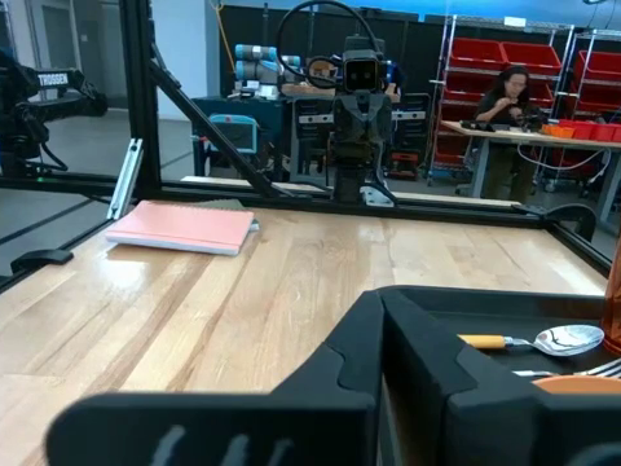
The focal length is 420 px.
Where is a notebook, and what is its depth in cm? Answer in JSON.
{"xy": [180, 227], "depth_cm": 58.8}
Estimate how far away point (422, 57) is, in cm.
371.4
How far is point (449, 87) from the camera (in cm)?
367.3
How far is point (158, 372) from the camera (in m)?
0.335
